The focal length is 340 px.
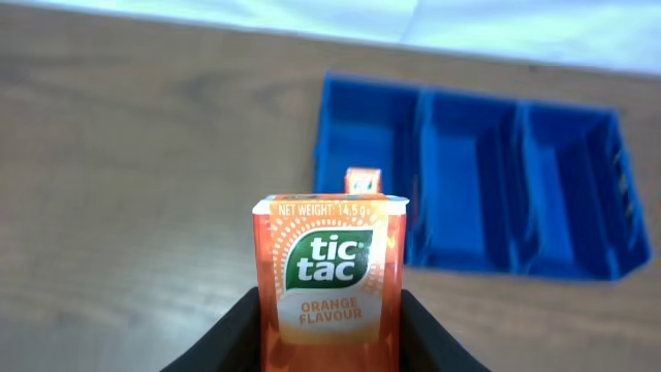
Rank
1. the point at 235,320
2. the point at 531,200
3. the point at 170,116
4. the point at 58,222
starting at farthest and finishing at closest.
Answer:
the point at 170,116
the point at 58,222
the point at 531,200
the point at 235,320

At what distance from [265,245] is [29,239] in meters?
0.359

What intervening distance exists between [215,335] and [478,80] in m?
0.462

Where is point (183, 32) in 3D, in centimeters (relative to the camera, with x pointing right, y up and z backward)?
(-17.4, 19.2, -41.3)

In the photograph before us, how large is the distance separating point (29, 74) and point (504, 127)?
521 mm

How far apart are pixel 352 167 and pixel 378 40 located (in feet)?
0.585

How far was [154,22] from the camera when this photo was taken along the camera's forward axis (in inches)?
16.25

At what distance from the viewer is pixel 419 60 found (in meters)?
0.435

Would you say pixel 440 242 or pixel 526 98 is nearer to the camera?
pixel 440 242

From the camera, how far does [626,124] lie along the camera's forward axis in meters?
0.436

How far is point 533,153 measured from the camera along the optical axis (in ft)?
1.018

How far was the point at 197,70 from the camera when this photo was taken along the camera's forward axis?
39.7cm

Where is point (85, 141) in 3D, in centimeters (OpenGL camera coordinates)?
(-25.4, 4.9, -35.5)

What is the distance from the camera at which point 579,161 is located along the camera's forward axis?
0.360 metres

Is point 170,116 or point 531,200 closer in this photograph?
point 531,200

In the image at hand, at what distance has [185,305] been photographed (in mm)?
311

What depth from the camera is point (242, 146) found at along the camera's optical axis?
1.217 feet

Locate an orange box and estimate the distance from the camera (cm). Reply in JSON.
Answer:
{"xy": [331, 279], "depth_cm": 8.0}
